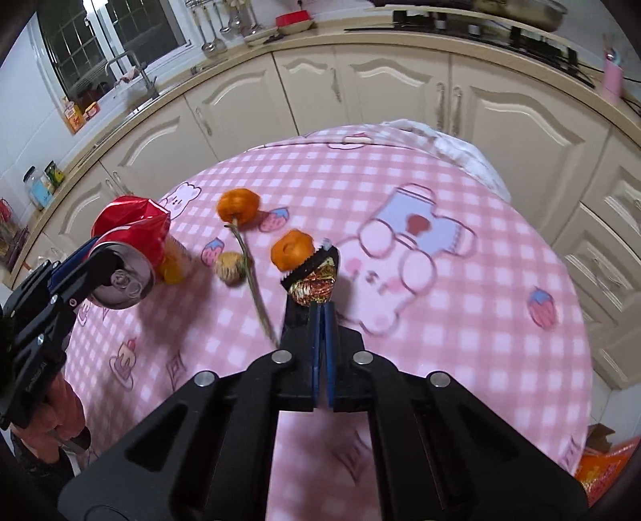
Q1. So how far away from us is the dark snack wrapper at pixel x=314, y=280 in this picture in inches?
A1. 5.7 in

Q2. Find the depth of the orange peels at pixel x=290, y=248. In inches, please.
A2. 7.2 in

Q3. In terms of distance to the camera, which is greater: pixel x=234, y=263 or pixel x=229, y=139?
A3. pixel x=229, y=139

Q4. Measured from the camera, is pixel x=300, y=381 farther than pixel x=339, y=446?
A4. no

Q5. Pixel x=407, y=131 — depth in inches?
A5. 12.0 in

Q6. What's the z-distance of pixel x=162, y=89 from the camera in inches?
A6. 39.4 in

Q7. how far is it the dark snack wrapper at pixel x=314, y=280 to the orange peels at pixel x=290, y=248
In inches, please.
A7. 1.8 in

